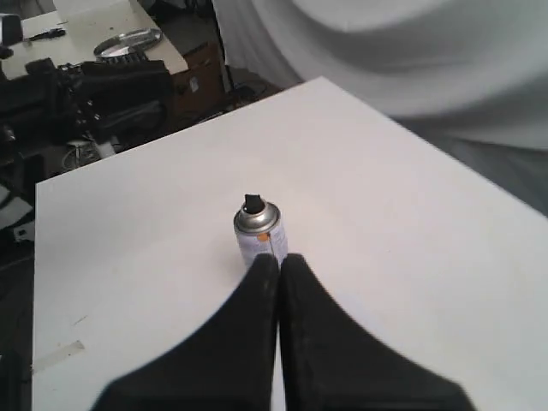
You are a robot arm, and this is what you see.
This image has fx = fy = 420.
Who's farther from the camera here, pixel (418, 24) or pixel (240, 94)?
pixel (240, 94)

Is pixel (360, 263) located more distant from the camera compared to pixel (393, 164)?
Nope

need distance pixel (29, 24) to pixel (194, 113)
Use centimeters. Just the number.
103.4

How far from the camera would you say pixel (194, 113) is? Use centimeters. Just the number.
285.4

